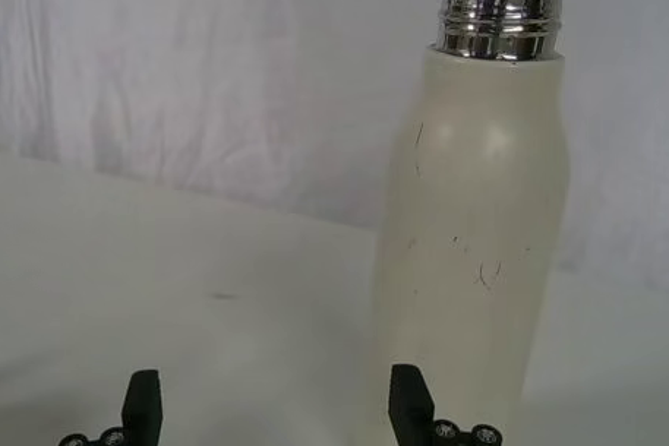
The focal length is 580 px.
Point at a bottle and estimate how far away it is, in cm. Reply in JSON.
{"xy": [477, 174], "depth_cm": 19.3}
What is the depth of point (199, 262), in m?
0.483
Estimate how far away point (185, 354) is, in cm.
36.8
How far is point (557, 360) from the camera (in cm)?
36.8
